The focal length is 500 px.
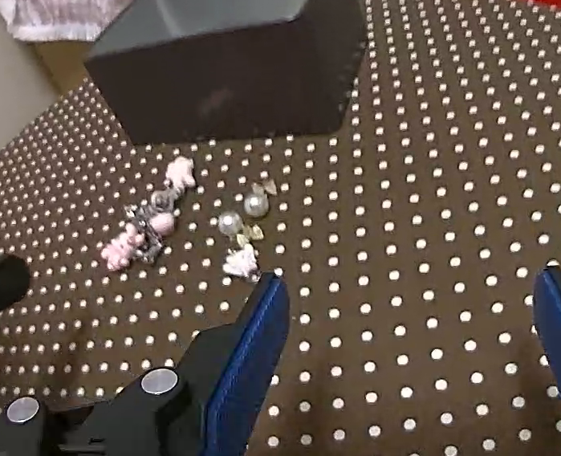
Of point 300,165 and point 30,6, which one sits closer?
point 300,165

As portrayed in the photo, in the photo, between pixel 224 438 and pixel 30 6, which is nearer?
pixel 224 438

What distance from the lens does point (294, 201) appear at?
0.749ft

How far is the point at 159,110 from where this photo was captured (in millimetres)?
273

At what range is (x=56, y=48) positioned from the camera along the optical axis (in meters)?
0.941

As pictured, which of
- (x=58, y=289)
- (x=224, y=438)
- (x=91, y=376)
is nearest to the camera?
(x=224, y=438)

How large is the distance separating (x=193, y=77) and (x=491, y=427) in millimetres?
206

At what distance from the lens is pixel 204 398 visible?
0.083m

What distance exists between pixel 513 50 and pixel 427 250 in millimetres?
140

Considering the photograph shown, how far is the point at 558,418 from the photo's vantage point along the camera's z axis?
0.131m

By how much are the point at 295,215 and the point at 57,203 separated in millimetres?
172

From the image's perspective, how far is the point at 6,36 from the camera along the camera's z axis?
0.884m

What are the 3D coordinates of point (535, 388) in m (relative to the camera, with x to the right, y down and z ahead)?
(0.079, 0.055, 0.140)

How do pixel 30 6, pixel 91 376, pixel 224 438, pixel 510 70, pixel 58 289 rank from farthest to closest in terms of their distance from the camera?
pixel 30 6 → pixel 58 289 → pixel 510 70 → pixel 91 376 → pixel 224 438

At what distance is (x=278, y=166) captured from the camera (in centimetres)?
24.7

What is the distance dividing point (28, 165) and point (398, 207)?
0.947 feet

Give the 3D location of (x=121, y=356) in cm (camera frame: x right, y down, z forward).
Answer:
(-7.3, 5.8, 21.0)

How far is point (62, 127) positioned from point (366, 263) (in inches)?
11.33

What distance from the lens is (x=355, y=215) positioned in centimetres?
21.1

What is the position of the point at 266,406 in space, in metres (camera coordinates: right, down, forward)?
(-0.008, 0.065, 0.173)

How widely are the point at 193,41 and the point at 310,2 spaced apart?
0.059 m

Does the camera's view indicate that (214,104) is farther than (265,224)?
Yes

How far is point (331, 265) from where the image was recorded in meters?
0.201
